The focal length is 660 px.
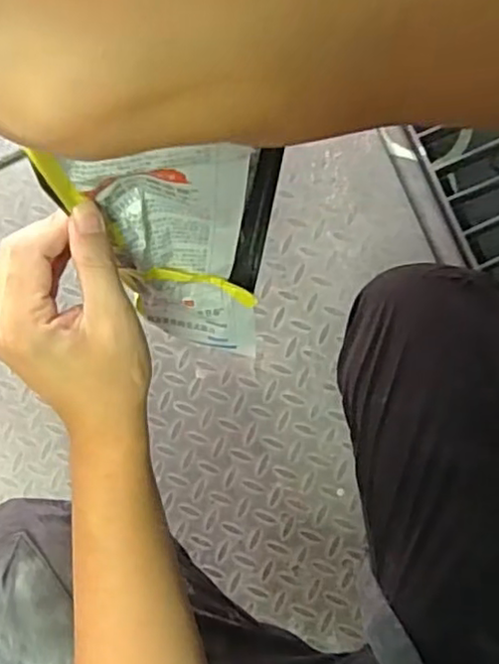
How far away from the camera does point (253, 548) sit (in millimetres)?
782

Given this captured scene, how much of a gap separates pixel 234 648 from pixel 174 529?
35.3 centimetres

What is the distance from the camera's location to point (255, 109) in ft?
0.466

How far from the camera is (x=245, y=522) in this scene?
78.9cm

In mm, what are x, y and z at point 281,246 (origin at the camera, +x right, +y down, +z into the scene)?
(36, -99, 867)

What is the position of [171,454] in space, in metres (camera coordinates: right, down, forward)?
(-0.101, 0.160, 0.818)

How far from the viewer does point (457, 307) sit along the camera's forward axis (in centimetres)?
56.2

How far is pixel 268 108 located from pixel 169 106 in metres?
0.022

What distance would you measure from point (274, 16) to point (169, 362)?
727 millimetres

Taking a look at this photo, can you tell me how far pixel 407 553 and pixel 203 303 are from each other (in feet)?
0.806

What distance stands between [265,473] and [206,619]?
36.1 cm

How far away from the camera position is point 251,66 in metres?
0.133

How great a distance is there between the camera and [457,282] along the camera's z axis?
1.935 ft

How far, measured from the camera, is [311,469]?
80.0 centimetres

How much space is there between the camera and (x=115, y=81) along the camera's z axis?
0.401 feet

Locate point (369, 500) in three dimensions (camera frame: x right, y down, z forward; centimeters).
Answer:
(9.9, 14.5, 54.7)

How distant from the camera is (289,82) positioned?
0.140 meters

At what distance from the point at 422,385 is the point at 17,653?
0.364m
